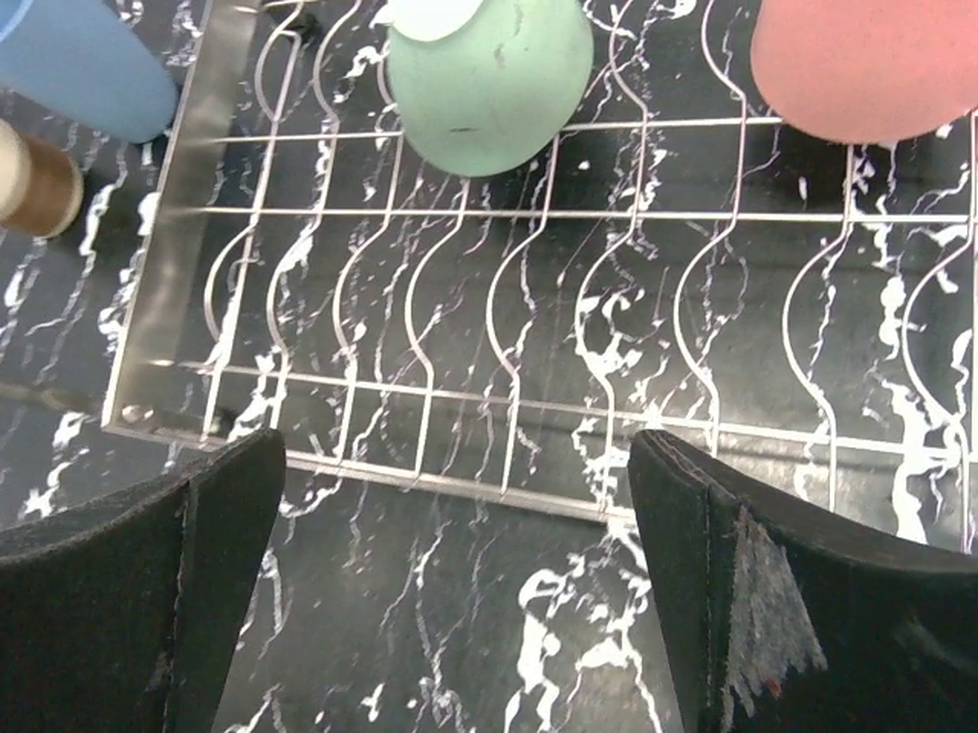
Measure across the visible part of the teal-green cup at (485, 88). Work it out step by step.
Actual span ≈ 8.0 cm
Edges: (391, 88), (584, 88)
Apparent span = 584 - 391 = 193 px
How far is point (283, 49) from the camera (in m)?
0.388
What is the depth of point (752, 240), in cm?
27.1
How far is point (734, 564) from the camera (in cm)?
9.2
